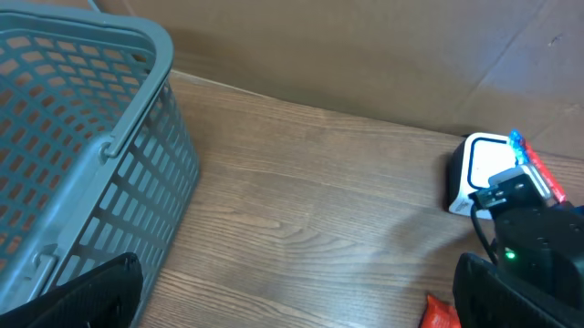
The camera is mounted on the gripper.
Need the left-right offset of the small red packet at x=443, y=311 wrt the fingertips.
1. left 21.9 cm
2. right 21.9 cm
2. right 21.9 cm
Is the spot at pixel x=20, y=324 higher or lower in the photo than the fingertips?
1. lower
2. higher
1. lower
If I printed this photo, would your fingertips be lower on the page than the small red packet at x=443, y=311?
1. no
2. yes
1. no
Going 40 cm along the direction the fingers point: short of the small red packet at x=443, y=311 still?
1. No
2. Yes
1. No
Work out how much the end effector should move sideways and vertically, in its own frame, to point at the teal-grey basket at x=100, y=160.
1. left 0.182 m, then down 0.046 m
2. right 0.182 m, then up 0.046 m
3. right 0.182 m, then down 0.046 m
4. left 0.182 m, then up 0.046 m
1. left 0.182 m, then down 0.046 m
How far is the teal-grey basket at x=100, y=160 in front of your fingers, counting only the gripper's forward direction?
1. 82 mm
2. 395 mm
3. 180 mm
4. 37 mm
3. 180 mm
